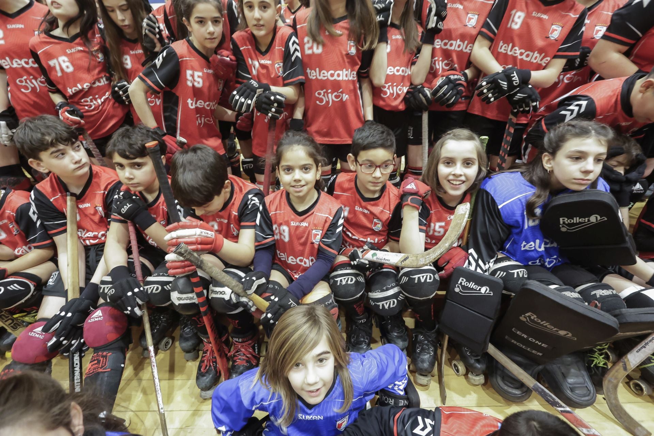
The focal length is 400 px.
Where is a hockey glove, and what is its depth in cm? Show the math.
Location: (194, 236)
Endpoints: (165, 229), (223, 242)
Apparent size = sqrt((223 - 165)^2 + (242 - 229)^2) = 59 px
True size ≈ 20.3 cm
Distance = focal length * true size / apparent size = 400 * 20.3 / 59 = 137.6 cm
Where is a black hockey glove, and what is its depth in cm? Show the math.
Location: (501, 83)
Endpoints: (477, 94), (530, 71)
Apparent size = sqrt((530 - 477)^2 + (94 - 71)^2) = 58 px
True size ≈ 25.7 cm
Distance = focal length * true size / apparent size = 400 * 25.7 / 58 = 177.2 cm
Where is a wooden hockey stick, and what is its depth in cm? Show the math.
Location: (194, 274)
Endpoints: (151, 142), (228, 378)
Apparent size = sqrt((228 - 151)^2 + (378 - 142)^2) = 248 px
True size ≈ 89.1 cm
Distance = focal length * true size / apparent size = 400 * 89.1 / 248 = 143.7 cm
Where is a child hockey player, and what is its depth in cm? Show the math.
Location: (428, 231)
Endpoints: (417, 382), (456, 129)
Apparent size = sqrt((456 - 417)^2 + (382 - 129)^2) = 256 px
True size ≈ 101.3 cm
Distance = focal length * true size / apparent size = 400 * 101.3 / 256 = 158.3 cm
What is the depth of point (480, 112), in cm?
203.0
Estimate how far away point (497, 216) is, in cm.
159.5
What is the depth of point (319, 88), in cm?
193.6
